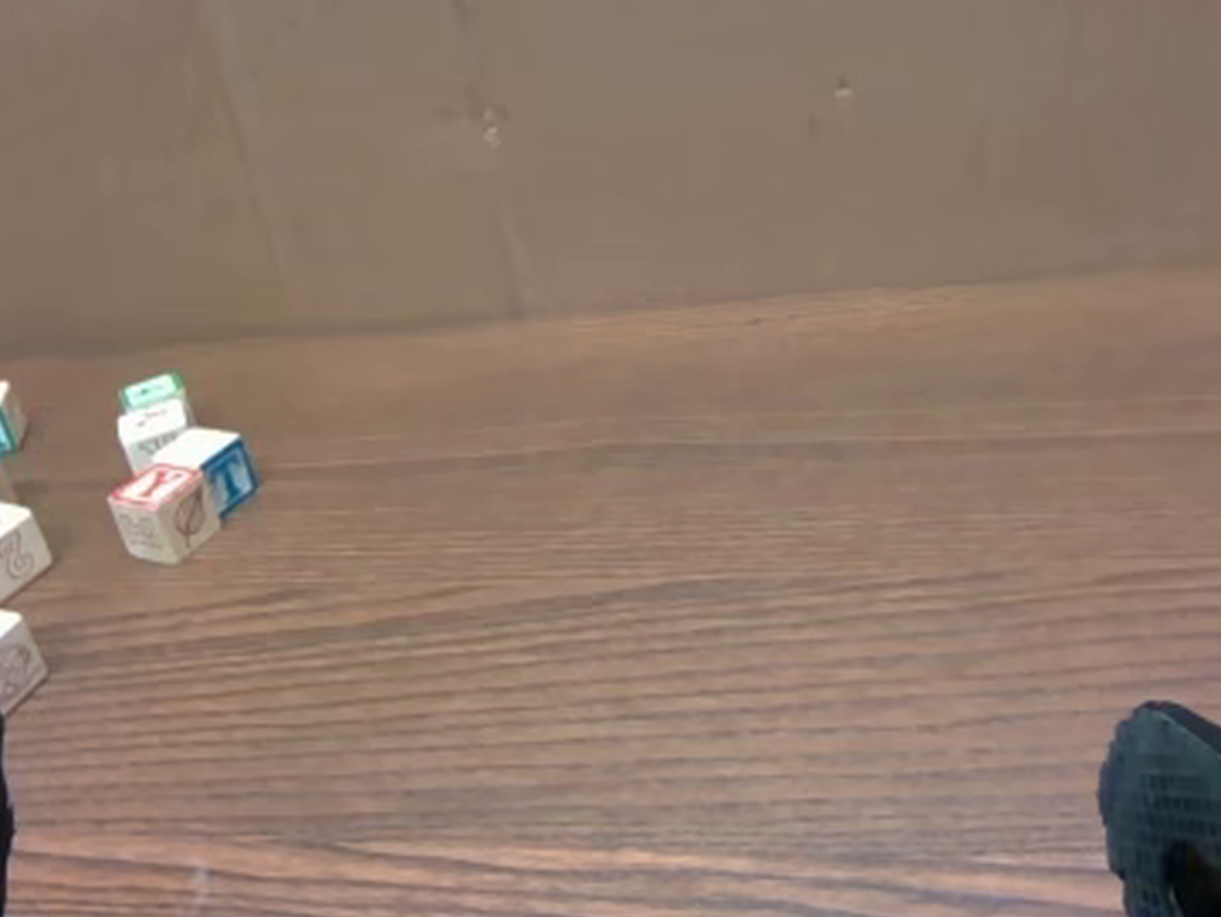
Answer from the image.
The estimated width of the white-faced cube near (160, 505) is 4 cm.
The z-distance from the camera to the white-faced cube near (160, 505) is 46 cm.
